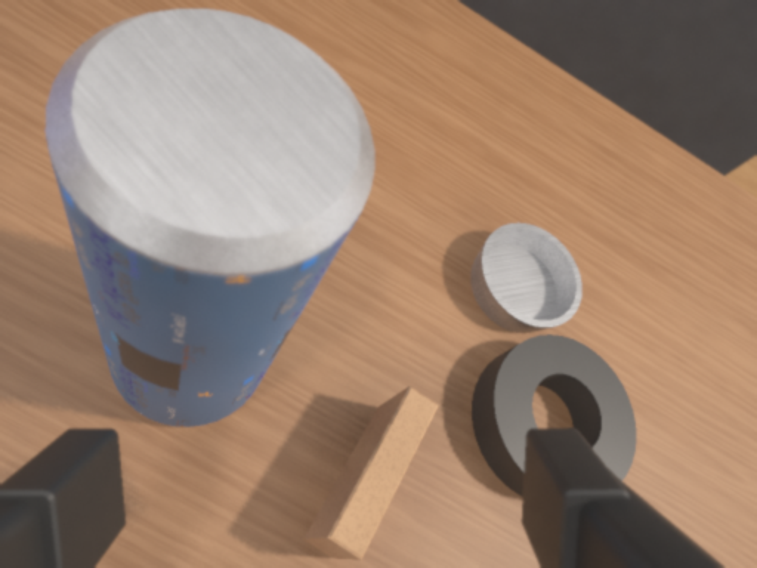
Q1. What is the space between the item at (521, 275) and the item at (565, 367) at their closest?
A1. 0.4cm

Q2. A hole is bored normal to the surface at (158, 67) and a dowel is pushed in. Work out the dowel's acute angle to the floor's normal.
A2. 0°

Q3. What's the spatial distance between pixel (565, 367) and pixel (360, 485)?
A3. 10.6cm

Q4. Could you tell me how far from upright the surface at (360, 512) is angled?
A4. 90°

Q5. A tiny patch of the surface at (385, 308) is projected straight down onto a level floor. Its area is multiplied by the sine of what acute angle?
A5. 90°

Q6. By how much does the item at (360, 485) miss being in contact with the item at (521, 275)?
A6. 6.2cm

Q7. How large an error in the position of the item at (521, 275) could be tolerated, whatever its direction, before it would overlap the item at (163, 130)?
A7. 9.4cm

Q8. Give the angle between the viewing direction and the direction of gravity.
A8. 31°

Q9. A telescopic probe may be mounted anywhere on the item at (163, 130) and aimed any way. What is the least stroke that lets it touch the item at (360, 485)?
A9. 4.2cm

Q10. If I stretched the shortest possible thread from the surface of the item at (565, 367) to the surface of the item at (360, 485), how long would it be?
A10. 3.0cm

